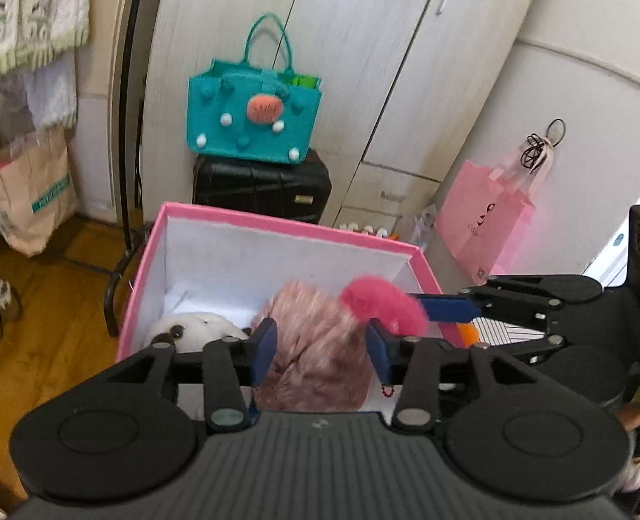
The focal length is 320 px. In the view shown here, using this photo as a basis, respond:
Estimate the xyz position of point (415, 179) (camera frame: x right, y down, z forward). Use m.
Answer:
(0.346, -0.289, 1.087)

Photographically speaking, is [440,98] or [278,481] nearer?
[278,481]

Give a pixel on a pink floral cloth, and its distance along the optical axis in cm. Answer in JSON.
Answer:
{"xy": [319, 350], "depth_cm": 14.7}

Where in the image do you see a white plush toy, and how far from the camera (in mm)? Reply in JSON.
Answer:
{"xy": [191, 329], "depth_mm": 162}

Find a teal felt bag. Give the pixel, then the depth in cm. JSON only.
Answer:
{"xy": [253, 116], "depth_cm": 62.5}

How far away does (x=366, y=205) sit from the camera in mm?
1143

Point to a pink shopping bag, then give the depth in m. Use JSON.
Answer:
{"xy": [484, 227], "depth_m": 0.783}

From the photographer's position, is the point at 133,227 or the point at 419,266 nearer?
the point at 419,266

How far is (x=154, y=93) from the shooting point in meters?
0.713

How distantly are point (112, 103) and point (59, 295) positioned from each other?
67.2 centimetres

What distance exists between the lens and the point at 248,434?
0.173 feet

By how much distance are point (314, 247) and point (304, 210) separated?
1.991ft

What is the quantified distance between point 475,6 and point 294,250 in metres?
0.975

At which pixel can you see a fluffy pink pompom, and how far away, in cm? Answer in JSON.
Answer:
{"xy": [382, 305], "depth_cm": 16.8}

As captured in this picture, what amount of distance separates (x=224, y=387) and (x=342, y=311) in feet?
0.320

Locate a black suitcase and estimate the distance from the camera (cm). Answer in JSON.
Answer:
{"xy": [263, 188], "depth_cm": 75.4}

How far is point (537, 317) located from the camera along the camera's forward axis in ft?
0.499

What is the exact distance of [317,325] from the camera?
0.157 m

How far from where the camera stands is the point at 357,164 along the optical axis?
101.0 cm

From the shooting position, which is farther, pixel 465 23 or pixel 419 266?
pixel 465 23

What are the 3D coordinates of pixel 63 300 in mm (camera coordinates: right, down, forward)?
(-863, 144, 803)

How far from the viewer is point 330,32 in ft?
2.251

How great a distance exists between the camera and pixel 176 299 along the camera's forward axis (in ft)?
0.824
